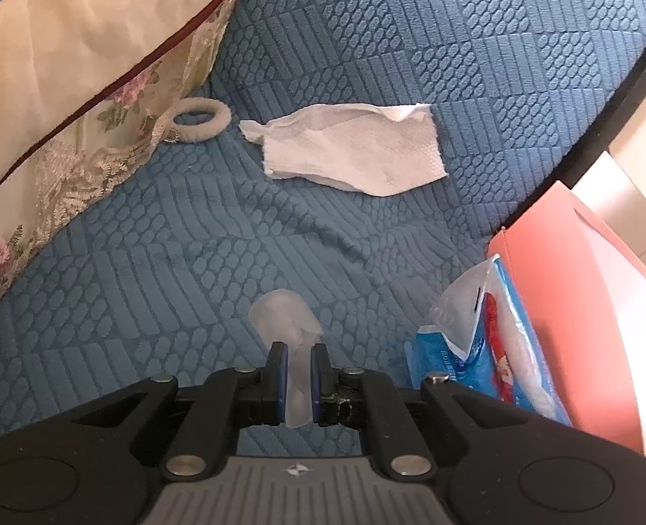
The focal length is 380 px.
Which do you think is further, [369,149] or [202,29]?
[369,149]

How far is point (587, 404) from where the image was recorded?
22.2 centimetres

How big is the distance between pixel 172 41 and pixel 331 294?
22.0 cm

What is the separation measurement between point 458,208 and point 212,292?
29.3 cm

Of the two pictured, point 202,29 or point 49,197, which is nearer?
point 49,197

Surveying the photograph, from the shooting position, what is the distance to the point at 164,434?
7.5cm

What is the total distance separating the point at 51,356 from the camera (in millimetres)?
162

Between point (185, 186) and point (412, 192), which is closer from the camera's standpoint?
point (185, 186)

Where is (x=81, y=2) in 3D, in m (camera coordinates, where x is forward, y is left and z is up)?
(0.124, 0.117, 0.130)

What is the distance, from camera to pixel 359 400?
9.4cm

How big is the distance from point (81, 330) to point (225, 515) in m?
0.180

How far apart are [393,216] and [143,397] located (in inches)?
12.38

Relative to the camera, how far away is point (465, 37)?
11.46 inches

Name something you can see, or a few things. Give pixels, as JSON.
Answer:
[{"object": "clear plastic scrap", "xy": [285, 318]}]

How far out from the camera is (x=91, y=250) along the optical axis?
0.207 metres

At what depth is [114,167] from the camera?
9.33 inches

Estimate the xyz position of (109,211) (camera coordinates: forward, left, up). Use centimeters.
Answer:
(22.9, 14.7, 3.6)

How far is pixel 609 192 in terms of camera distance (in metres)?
0.338
